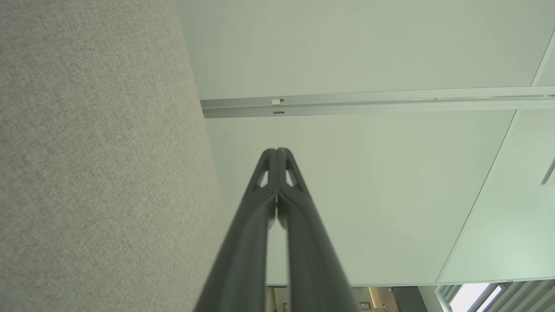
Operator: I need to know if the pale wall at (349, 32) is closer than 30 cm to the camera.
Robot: No.
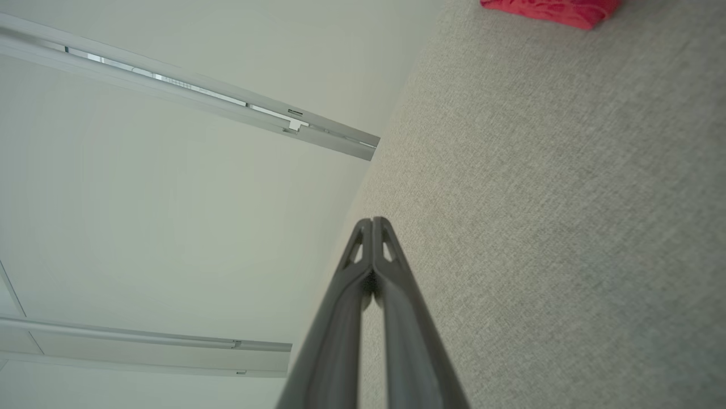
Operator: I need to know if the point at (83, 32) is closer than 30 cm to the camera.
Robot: No.
